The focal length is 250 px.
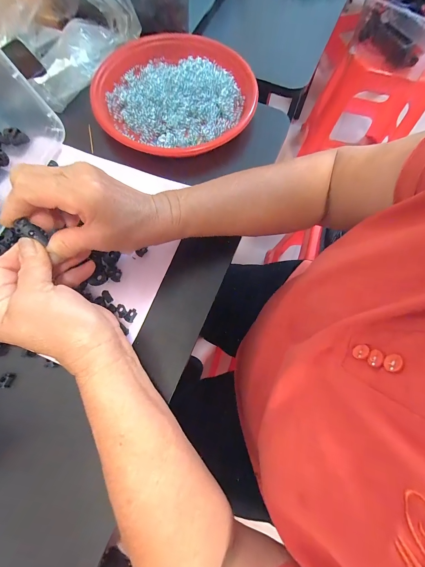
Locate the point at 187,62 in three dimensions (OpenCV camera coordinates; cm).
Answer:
(-3.8, -33.9, 38.1)

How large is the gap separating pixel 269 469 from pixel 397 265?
0.203 meters

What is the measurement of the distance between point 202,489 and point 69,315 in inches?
7.20

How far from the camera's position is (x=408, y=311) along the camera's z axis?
164 mm

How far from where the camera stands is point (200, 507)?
0.202 meters

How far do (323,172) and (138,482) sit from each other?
1.124 feet

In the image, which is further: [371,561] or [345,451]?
[345,451]

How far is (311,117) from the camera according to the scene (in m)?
1.201

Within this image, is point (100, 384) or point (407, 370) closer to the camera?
point (407, 370)

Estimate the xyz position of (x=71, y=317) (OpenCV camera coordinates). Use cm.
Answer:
(-10.6, 2.5, 18.5)

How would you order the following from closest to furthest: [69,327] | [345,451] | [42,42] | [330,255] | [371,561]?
[371,561] < [345,451] < [69,327] < [330,255] < [42,42]

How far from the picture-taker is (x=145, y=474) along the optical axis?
189 millimetres

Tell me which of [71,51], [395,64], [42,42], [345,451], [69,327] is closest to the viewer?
[345,451]

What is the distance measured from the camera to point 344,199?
0.274m

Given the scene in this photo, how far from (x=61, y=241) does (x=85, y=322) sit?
0.077 m

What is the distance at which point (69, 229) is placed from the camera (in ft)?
0.694

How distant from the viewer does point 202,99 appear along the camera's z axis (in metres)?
0.358

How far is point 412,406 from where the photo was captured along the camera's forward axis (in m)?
0.146

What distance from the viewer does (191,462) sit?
0.721ft

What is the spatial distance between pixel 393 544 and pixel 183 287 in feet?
0.925

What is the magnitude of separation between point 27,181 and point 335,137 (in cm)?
149.2

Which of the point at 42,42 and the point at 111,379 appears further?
the point at 42,42

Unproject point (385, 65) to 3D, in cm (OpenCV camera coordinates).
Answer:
(60.6, -76.4, 86.8)
